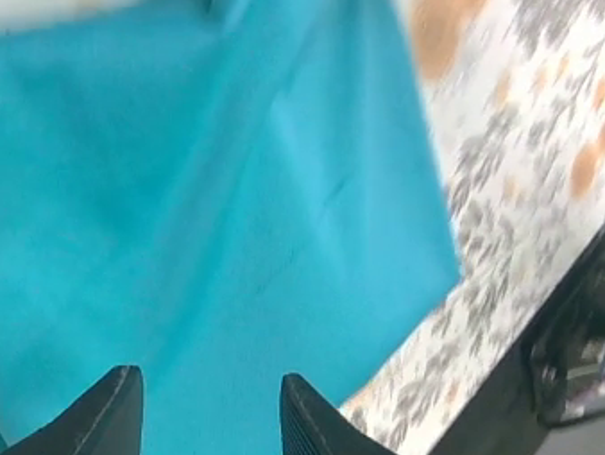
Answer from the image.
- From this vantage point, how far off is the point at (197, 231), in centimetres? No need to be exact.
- 24 centimetres
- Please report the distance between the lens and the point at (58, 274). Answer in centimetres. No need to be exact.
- 21 centimetres
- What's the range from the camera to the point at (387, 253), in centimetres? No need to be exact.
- 31 centimetres
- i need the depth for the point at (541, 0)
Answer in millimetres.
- 441 millimetres
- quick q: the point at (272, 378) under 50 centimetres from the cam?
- Yep
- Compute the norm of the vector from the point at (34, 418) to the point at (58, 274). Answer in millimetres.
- 46 millimetres
